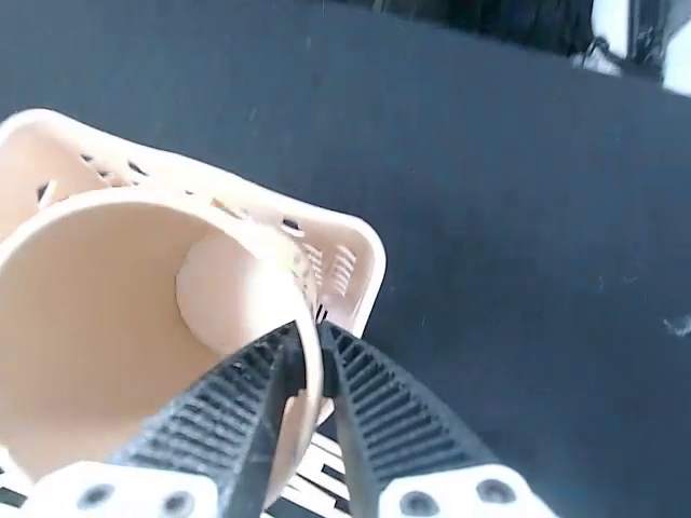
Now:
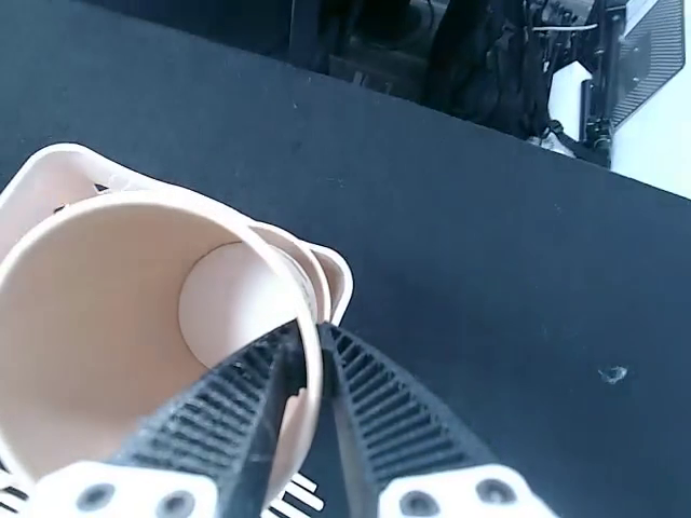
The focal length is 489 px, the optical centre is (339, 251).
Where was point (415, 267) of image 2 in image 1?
[450, 215]
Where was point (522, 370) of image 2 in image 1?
[572, 322]
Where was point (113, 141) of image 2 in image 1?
[114, 97]
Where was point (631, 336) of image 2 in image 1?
out of view
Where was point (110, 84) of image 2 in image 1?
[104, 32]
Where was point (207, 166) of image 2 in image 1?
[217, 117]
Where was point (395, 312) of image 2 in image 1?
[430, 266]
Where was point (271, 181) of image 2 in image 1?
[287, 129]
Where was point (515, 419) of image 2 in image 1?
[565, 374]
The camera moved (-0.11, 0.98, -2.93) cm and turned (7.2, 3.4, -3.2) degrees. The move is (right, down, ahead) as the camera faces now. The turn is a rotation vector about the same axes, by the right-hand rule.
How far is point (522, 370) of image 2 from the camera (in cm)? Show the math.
In image 1: (572, 322)
Lens distortion: small
With the camera's turn undone = (572, 322) rotated by (-7.2, -3.4, 3.2) degrees = (537, 396)
Shift in y = 396 - 370 = 26 px
Pixels from centre = 396 - 251 = 145 px
Depth = (focal length · move down - pixels from centre · move ahead) / shift = (489 · 0.98 - 145 · (-2.93)) / 26 = (479.22 - (-424.85)) / 26 = 904.07 / 26 = 34.8 cm
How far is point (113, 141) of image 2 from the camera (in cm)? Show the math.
In image 1: (114, 97)
Lens distortion: small
With the camera's turn undone = (114, 97) rotated by (-7.2, -3.4, 3.2) degrees = (93, 146)
Shift in x = 93 - 113 = -20 px
Pixels from centre = 93 - 339 = -246 px
Depth = (focal length · move right - pixels from centre · move ahead) / shift = (489 · (-0.11) - (-246) · (-2.93)) / (-20) = (-53.79 - 720.78) / (-20) = -774.57 / (-20) = 38.7 cm
